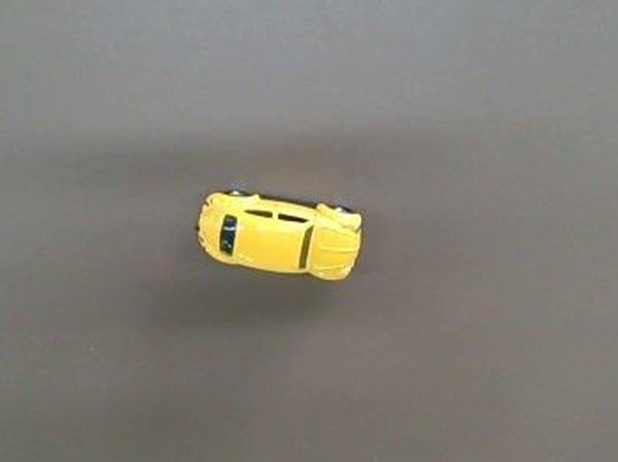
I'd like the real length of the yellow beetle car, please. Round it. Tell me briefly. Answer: Best guess, 4 in.
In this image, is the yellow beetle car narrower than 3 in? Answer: Yes.
